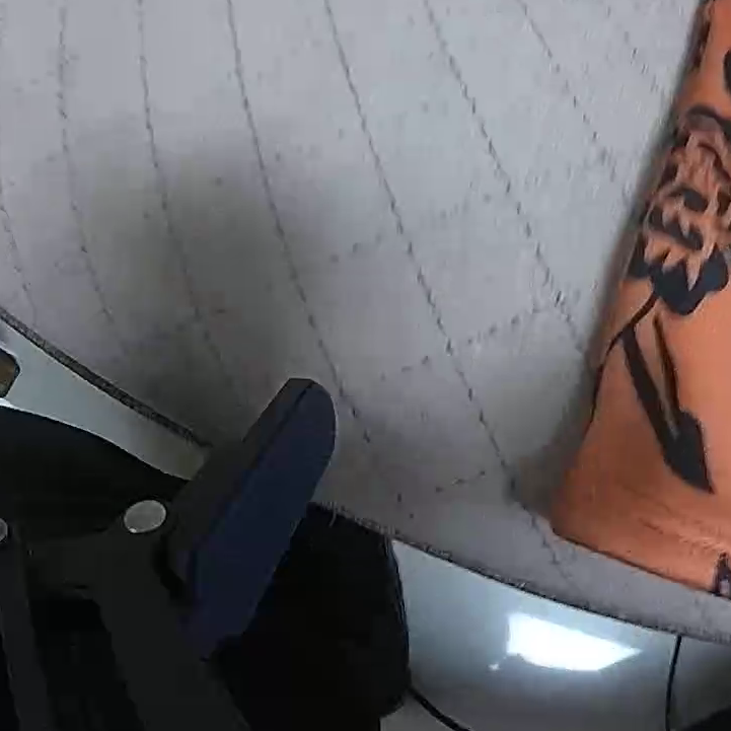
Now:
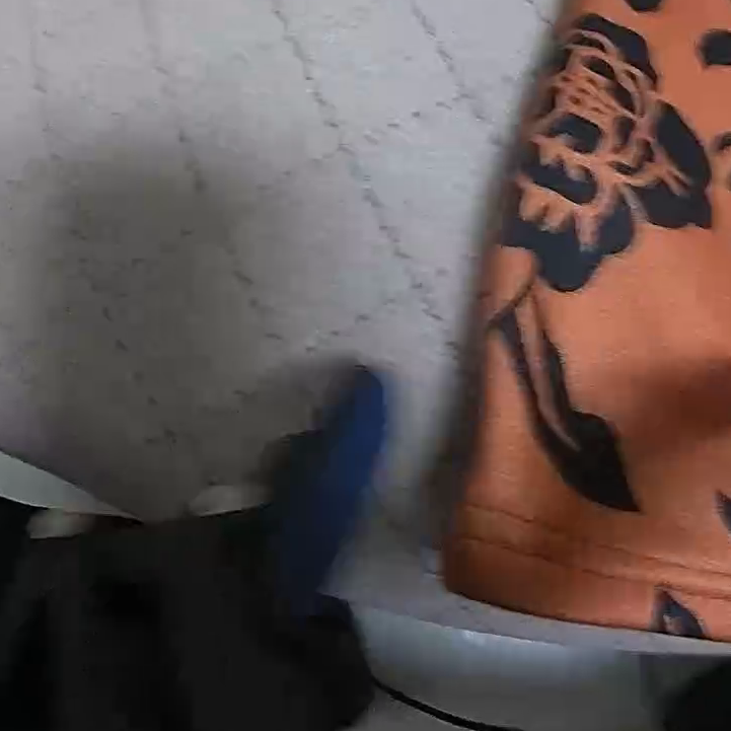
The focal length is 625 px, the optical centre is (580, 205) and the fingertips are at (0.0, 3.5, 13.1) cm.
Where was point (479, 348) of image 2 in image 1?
[603, 352]
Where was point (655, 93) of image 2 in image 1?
out of view
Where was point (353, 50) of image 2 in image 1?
[516, 113]
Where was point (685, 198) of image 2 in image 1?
out of view
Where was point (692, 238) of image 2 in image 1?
out of view
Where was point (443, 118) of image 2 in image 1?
[587, 175]
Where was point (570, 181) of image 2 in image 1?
[683, 234]
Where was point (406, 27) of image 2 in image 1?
[558, 99]
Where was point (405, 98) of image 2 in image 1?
[557, 156]
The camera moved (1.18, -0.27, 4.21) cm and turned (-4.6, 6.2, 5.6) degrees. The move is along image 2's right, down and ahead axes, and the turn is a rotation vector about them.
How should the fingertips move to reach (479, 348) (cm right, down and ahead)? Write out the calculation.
Same point in image 1: (603, 352)
Lens distortion: small
Corrected for the turn = (603, 352) rotated by (4.6, -6.2, -5.6) degrees = (547, 300)
Disparity in x = 547 - 479 = 68 px
Pixels from centre = 547 - 580 = -33 px
Depth = (focal length × move right - pixels from centre × move ahead) / disparity = (625 × 1.18 - (-33) × 4.21) / 68 = (737.5 - (-138.93)) / 68 = 876.43 / 68 = 12.9 cm
Right of the camera = (x - centre x) × depth / focal length = (479 - 580) × 12.9 / 625 = -2.1 cm
Down from the camera = (y - centre y) × depth / focal length = (348 - 205) × 12.9 / 625 = 3.0 cm
From the fingertips = (right, down, depth) - fingertips = (-2.1, 3.0, 12.9) - (0.0, 3.5, 13.1) = (-2.1, -0.5, -0.2) cm
Would the fingertips close on that exact spot? maybe
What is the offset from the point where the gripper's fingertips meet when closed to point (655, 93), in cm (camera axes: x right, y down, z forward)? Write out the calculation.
Same point in image 1: out of view, so can't triangulate
Depth by eye ≈ 16.2 cm
Right of the camera = (x - centre x) × depth / focal length = (655 - 580) × 16.2 / 625 = 1.9 cm
Down from the camera = (y - centre y) × depth / focal length = (93 - 205) × 16.2 / 625 = -2.9 cm
From the fingertips = (right, down, depth) - fingertips = (1.9, -2.9, 16.2) - (0.0, 3.5, 13.1) = (1.9, -6.4, 3.1) cm
Would the fingertips close on that exact spot? no
